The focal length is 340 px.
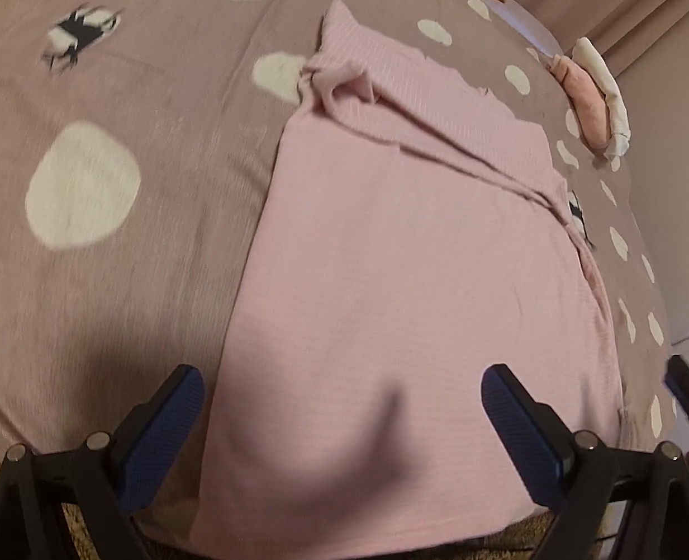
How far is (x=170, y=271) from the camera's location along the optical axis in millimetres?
137

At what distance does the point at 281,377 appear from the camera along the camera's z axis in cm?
14.1

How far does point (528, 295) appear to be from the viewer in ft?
0.83

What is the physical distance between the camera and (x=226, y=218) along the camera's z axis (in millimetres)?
160

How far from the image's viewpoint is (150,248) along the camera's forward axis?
0.446 ft

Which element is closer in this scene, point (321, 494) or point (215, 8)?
point (321, 494)

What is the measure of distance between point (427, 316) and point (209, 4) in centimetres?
34.8

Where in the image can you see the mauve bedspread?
(67, 90)

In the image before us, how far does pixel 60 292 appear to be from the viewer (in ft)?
0.36

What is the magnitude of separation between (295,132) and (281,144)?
1.6 cm

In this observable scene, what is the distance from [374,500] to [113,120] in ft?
0.80

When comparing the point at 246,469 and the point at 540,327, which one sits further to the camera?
the point at 540,327

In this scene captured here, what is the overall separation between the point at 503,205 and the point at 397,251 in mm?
159

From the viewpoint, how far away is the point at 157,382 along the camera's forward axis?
0.12m

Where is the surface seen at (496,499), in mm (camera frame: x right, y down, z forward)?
(94, 137, 166)

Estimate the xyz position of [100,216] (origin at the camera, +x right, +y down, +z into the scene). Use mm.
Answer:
(-113, -29, 128)

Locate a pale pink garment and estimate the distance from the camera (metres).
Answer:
(402,264), 0.198 metres

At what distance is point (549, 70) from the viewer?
573 mm

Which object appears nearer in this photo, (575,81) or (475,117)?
(475,117)
